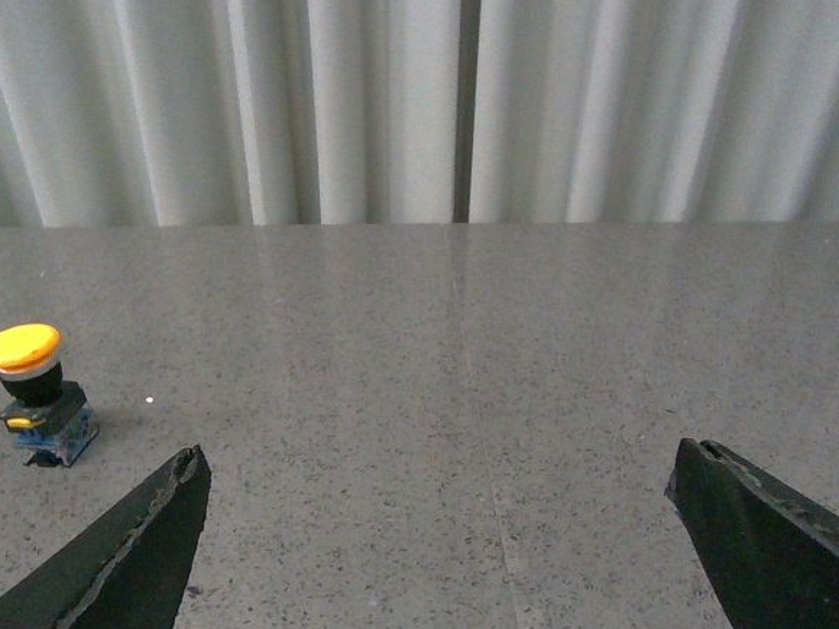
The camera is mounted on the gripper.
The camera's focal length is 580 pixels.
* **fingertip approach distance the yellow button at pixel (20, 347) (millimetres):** 179
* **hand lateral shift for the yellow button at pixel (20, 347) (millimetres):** left by 195
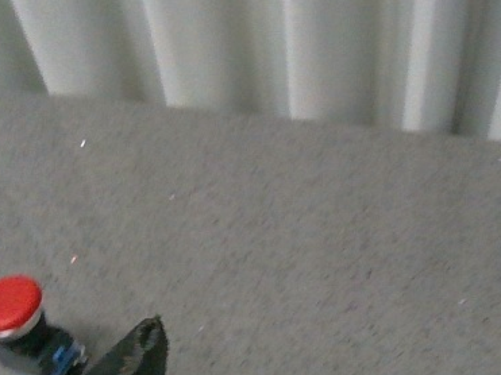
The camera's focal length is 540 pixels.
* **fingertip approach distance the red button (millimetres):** 144
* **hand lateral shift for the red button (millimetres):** left by 155
